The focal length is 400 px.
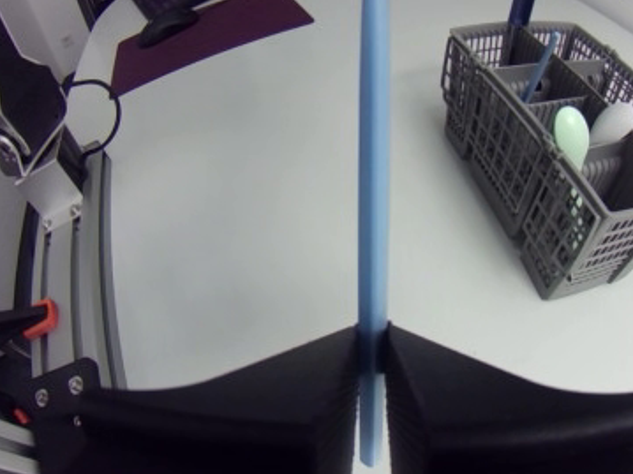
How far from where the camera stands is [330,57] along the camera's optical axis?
0.502 m

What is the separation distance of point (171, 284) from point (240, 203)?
99mm

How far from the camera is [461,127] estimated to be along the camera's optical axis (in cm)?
33.8

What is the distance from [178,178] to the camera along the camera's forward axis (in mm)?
407

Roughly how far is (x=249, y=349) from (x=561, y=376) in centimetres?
23.0

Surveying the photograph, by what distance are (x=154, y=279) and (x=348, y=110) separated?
26.9cm

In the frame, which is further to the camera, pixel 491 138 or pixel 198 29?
pixel 198 29

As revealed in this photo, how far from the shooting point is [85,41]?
6.919ft

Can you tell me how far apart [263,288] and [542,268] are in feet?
0.705

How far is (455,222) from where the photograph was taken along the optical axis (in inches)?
12.79

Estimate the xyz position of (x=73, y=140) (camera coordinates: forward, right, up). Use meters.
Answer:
(0.368, -0.267, 0.101)

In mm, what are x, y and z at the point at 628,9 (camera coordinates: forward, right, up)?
(486, 563, 433)

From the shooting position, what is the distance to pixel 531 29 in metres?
0.300

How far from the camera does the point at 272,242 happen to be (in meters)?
0.342

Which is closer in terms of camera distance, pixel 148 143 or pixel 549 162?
pixel 549 162

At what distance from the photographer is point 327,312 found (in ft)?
0.978

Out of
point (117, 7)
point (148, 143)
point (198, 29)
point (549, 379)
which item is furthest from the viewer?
point (117, 7)
